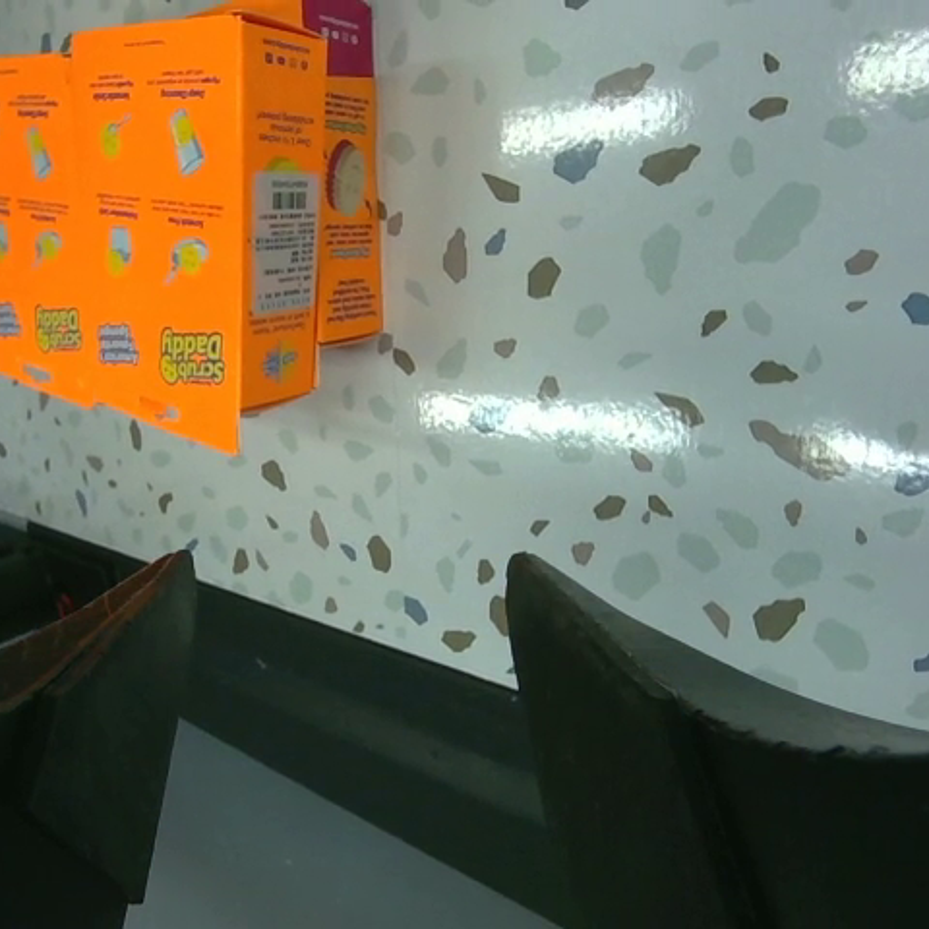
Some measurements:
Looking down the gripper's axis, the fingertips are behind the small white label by 16.8 centimeters.
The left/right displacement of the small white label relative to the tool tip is 2.3 centimeters left.
